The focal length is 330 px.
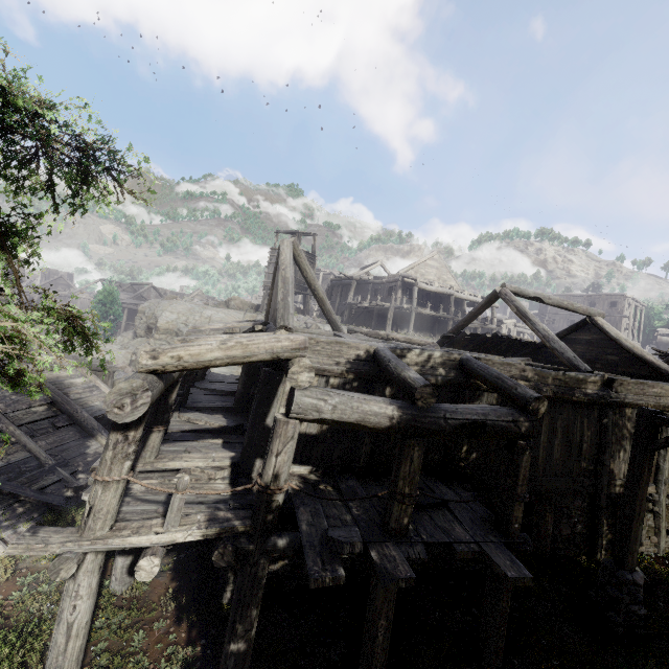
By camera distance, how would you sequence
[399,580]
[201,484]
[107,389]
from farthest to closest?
[107,389], [201,484], [399,580]

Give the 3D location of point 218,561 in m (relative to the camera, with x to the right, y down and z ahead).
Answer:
(-1.66, 3.27, 4.81)

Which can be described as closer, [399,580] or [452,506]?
[399,580]

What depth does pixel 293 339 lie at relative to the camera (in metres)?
5.50

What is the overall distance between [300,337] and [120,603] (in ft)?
22.0

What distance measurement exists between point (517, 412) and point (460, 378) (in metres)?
2.05

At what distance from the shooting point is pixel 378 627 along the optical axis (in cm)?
555

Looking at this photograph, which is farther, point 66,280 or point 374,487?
point 66,280

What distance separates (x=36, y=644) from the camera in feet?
18.6

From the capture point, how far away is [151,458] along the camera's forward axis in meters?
7.06

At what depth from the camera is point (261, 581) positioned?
5027 millimetres

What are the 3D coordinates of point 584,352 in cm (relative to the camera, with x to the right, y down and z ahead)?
(1128, 82, 1507)

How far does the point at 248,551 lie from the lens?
4980 mm

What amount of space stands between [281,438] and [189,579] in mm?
5173

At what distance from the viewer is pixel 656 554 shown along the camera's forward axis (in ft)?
32.7

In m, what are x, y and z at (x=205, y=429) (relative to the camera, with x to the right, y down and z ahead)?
(-3.54, 2.60, 9.18)

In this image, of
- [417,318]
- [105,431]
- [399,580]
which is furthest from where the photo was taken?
[417,318]

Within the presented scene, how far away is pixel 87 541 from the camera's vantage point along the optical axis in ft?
14.9

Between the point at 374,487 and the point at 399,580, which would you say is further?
the point at 374,487

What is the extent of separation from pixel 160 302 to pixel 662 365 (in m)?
35.1

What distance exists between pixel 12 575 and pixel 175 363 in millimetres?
6871

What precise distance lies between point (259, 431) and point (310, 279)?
712 cm

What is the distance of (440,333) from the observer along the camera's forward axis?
111 ft
